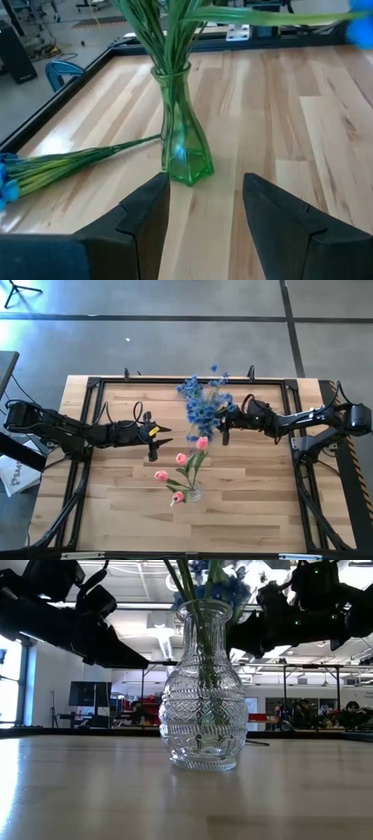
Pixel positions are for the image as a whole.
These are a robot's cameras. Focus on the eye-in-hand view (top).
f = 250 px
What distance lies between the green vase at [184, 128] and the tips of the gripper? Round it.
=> Approximately 5 inches
